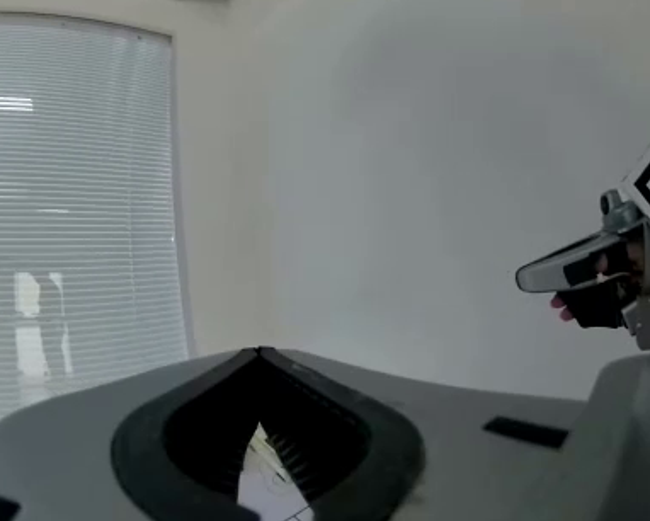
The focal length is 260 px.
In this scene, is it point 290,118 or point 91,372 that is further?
point 290,118

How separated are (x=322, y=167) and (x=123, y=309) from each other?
72.3cm

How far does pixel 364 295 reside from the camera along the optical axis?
65.5 cm

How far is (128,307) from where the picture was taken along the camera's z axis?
0.607m

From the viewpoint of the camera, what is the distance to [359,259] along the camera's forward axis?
2.166ft

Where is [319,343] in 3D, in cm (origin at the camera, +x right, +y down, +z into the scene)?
(-1.2, 24.2, 75.8)

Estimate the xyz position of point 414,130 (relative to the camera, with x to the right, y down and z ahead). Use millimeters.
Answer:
(209, -278, 535)

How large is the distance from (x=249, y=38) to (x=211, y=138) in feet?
1.861

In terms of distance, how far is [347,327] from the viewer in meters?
0.691

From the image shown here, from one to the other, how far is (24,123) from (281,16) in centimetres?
104.0

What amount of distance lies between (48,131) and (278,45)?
2.955 feet

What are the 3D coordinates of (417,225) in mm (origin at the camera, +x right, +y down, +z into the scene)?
(200, -71, 558)

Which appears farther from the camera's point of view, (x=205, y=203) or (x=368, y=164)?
(x=205, y=203)

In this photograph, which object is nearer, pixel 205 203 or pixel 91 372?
pixel 91 372

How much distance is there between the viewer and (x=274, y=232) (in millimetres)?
873

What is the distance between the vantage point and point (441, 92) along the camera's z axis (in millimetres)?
480

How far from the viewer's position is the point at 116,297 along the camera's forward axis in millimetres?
584

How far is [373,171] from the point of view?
0.615 metres

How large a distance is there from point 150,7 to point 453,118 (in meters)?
1.430

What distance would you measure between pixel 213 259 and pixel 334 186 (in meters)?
0.474

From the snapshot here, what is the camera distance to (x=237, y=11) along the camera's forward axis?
3.104 ft
